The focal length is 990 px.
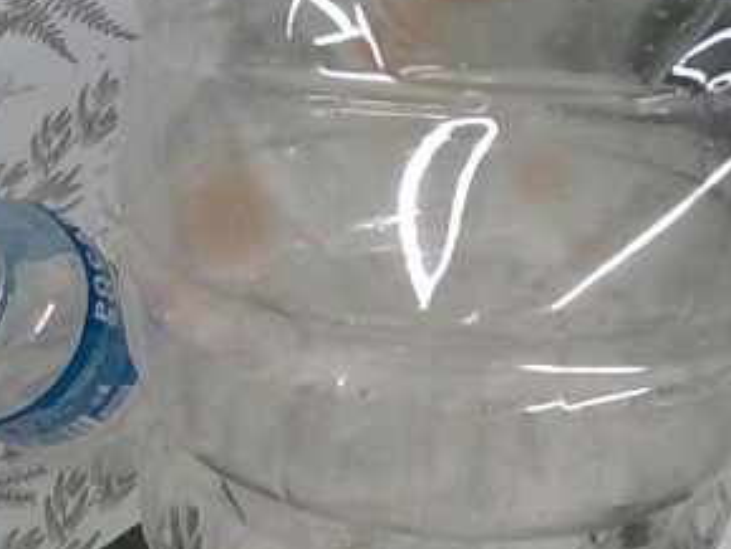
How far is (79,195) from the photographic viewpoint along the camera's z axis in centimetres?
39.4

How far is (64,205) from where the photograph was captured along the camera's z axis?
39.3 cm

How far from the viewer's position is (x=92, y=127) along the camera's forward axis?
403mm

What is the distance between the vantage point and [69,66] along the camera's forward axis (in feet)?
1.354

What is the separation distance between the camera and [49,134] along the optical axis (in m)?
0.403

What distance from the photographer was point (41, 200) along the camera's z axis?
0.394m

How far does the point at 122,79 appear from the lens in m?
0.409
